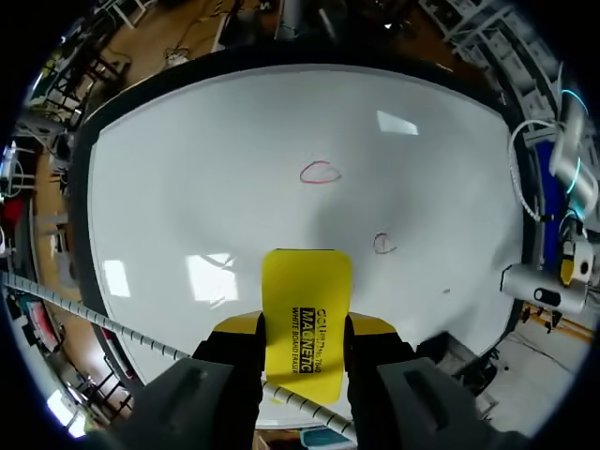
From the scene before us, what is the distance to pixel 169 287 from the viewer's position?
19.9 centimetres

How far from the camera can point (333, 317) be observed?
0.303 feet

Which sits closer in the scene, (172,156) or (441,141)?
(172,156)

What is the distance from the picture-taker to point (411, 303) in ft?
0.74

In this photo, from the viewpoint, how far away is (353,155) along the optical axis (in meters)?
0.21

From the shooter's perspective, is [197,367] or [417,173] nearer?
[197,367]

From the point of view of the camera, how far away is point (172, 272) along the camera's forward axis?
19.9 cm

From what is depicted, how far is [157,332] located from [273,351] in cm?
24.5

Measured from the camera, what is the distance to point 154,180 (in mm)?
190

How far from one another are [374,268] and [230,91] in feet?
0.92

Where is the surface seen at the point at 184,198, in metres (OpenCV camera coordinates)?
(-0.139, -0.036, 0.195)

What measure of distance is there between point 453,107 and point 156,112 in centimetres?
46.5

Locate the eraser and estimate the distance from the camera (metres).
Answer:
[307,320], 0.091 metres

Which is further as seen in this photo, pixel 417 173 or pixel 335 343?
pixel 417 173

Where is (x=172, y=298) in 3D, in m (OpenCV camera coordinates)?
(-0.169, 0.088, 0.201)

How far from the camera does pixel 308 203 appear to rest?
0.21m

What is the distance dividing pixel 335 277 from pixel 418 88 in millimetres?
309

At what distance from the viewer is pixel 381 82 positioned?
203mm
